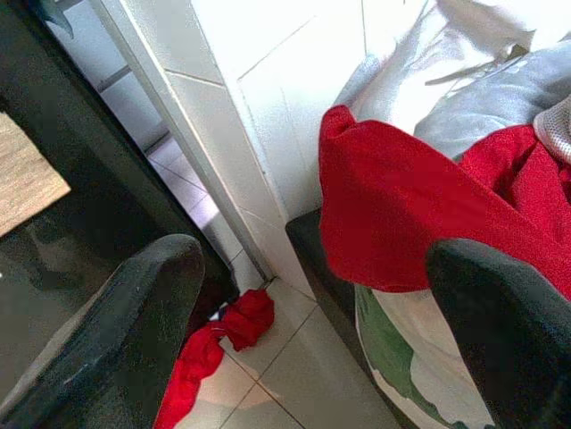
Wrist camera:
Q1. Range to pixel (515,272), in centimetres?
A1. 7.2cm.

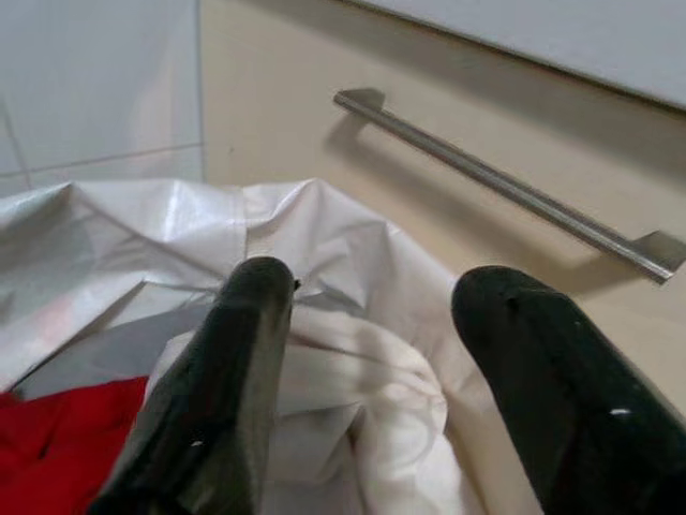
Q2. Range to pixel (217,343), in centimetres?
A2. 6.6cm.

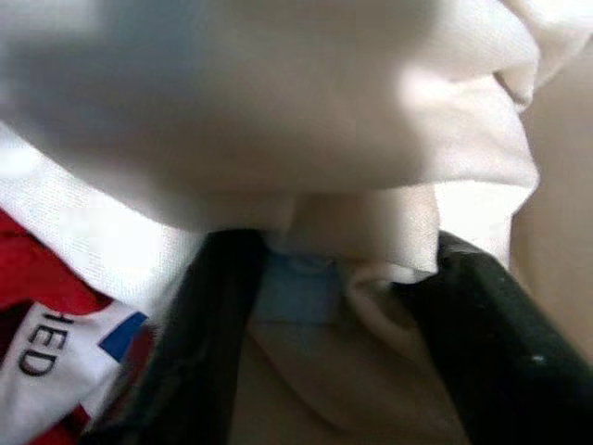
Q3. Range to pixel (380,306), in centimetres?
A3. 8.5cm.

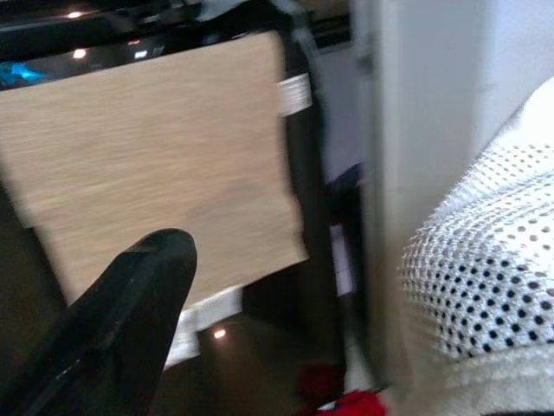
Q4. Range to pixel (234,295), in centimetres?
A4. 53.0cm.

